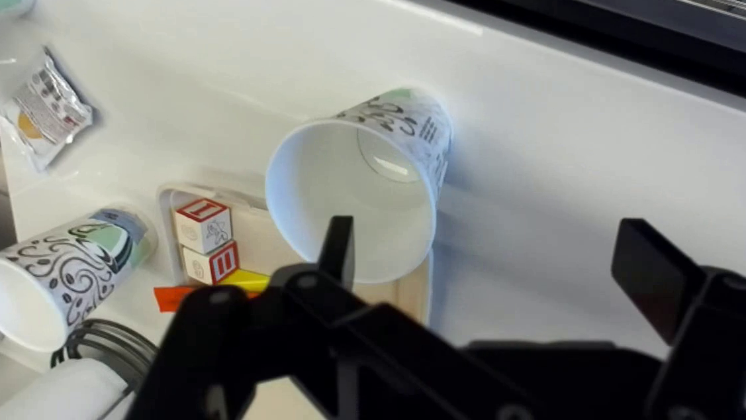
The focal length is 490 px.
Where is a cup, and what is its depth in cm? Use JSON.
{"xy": [39, 285], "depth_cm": 34.3}
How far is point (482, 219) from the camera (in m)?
0.340
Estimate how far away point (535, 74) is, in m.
0.288
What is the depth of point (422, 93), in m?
0.304
